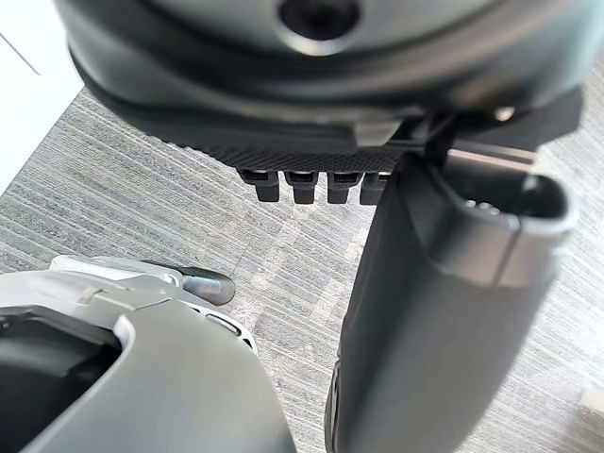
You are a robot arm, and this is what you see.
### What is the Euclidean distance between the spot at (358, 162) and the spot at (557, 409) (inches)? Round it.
47

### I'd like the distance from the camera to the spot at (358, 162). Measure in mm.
67

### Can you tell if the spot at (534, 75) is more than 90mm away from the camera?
No.

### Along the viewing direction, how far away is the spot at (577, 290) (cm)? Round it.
89

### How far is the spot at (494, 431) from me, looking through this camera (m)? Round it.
0.77

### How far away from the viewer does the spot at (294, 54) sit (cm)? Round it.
4

